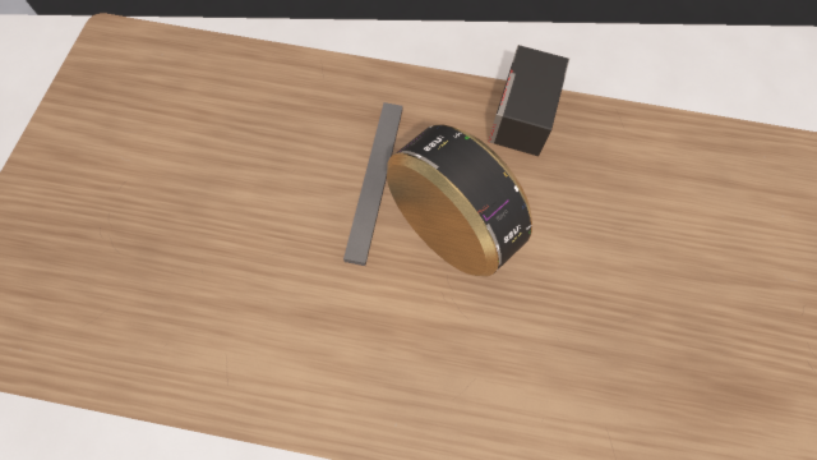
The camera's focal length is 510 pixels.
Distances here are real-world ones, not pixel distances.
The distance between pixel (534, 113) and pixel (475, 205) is 11 centimetres.
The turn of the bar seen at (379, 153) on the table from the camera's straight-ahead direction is 7 degrees.
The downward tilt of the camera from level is 67 degrees.
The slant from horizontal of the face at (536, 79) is 0 degrees.
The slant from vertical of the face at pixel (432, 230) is 0 degrees.
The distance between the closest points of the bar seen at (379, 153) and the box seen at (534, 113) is 6 centimetres.
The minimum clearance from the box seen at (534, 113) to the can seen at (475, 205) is 5 centimetres.
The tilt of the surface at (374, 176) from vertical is 90 degrees.
